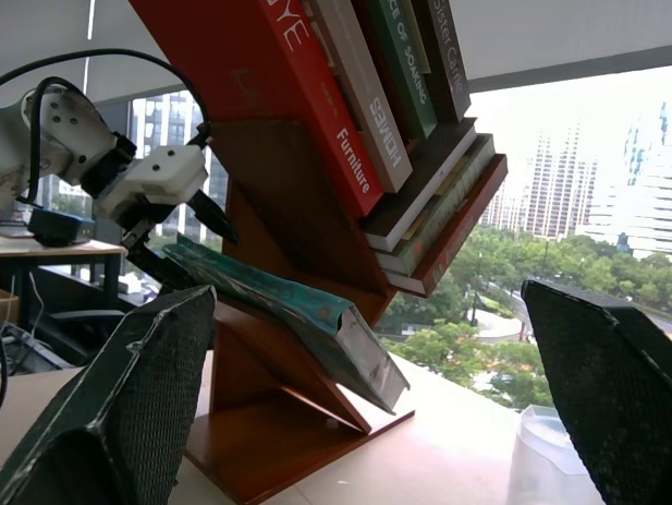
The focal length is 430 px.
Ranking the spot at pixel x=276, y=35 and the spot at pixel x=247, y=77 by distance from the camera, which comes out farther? spot at pixel x=247, y=77
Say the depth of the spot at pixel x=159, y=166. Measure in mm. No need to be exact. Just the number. 335
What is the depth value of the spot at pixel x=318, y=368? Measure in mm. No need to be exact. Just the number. 411
